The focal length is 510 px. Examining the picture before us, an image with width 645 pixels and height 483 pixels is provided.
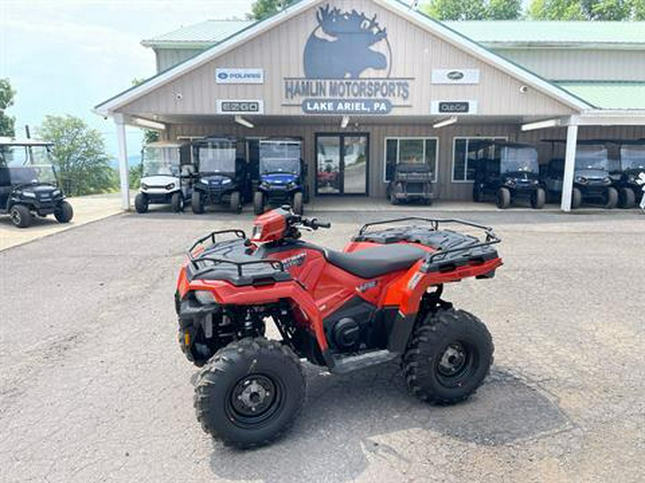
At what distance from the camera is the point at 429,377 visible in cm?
355

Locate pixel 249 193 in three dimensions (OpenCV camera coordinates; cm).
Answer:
(-246, -163, 1739)

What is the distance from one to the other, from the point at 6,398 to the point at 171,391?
1214mm

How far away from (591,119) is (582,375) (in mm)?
13979

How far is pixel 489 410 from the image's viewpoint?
3.60 m

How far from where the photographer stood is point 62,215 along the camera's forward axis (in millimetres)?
13031

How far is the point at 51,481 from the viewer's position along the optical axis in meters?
2.86

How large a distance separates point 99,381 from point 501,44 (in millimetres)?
20944

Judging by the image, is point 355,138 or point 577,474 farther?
point 355,138

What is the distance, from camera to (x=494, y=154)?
17.1 m

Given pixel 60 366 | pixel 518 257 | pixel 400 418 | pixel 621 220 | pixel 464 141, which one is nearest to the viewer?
pixel 400 418

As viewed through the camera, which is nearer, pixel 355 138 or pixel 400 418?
pixel 400 418

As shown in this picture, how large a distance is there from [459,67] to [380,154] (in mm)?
5550

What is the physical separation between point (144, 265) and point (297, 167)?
326 inches

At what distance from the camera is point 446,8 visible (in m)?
40.7

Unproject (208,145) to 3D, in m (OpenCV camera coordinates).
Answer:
(-3.45, -2.91, 15.57)

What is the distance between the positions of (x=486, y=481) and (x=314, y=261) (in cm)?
165

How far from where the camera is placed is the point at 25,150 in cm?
1332

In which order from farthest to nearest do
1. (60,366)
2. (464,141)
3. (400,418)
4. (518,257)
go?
(464,141) > (518,257) > (60,366) > (400,418)

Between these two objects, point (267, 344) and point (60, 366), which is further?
point (60, 366)

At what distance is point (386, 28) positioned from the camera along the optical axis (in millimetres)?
14680

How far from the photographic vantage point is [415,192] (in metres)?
16.7

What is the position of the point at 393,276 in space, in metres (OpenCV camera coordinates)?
(0.51, 0.25, 3.66)
